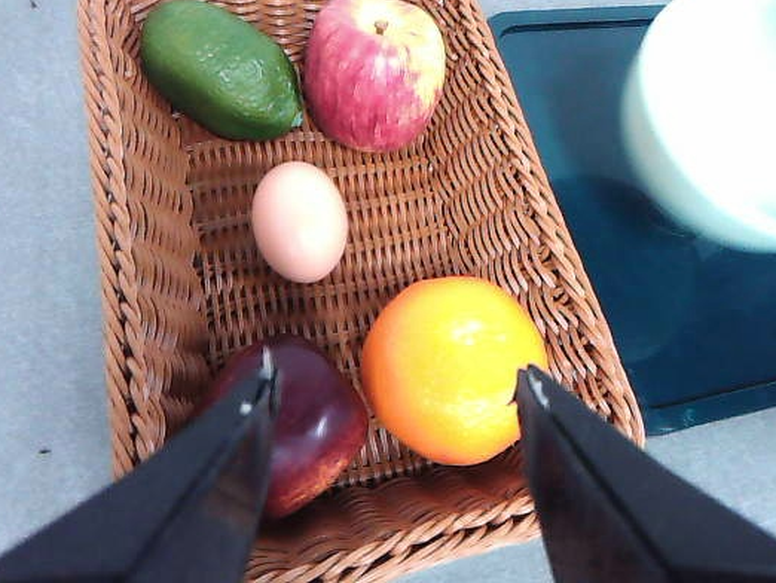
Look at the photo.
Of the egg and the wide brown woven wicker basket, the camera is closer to the egg.
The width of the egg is 4 centimeters.
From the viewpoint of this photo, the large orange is 27 centimeters away.
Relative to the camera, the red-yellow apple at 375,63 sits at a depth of 31 centimeters.
